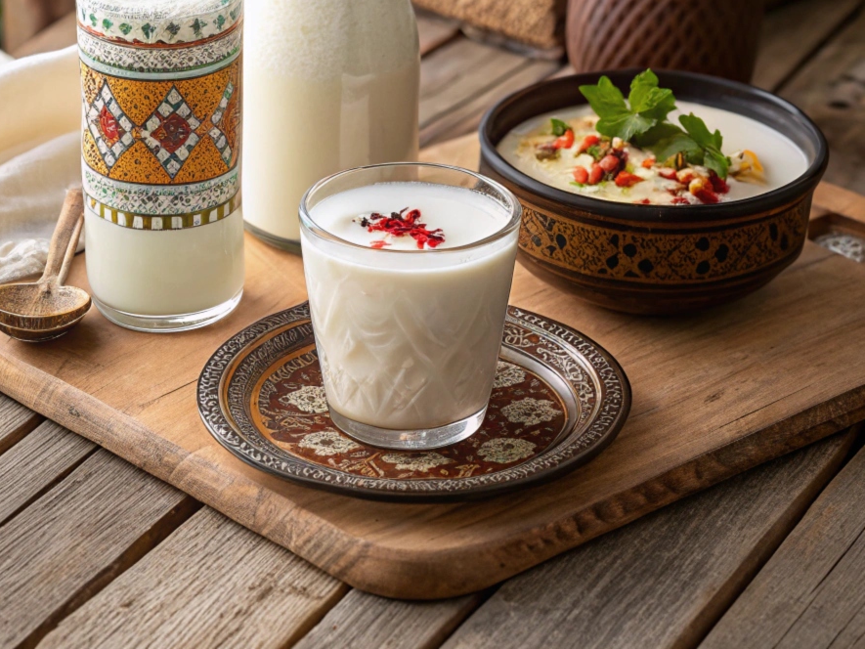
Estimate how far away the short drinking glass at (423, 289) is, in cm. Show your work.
Opposite edges: (409, 163), (411, 450)
Actual size ≈ 12.1 cm
Size in pixels = sqrt((411 - 409)^2 + (450 - 163)^2) = 287 px
Focal length ≈ 2720 px
Depth = focal length * actual size / size in pixels = 2720 * 12.1 / 287 = 114.7 cm
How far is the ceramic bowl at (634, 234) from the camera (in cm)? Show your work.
Opposite edges: (479, 164), (827, 164)
Actual size ≈ 15.7 cm
Size in pixels = 827 - 479 = 348 px
Depth = focal length * actual size / size in pixels = 2720 * 15.7 / 348 = 122.7 cm
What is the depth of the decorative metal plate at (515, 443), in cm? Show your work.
Opposite edges: (196, 397), (630, 408)
Actual size ≈ 18.8 cm
Size in pixels = sqrt((630 - 196)^2 + (408 - 397)^2) = 434 px
Depth = focal length * actual size / size in pixels = 2720 * 18.8 / 434 = 117.8 cm
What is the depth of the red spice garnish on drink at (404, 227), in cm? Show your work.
Opposite edges: (362, 227), (440, 228)
Actual size ≈ 3.3 cm
Size in pixels = sqrt((440 - 362)^2 + (228 - 227)^2) = 78 px
Depth = focal length * actual size / size in pixels = 2720 * 3.3 / 78 = 115.1 cm
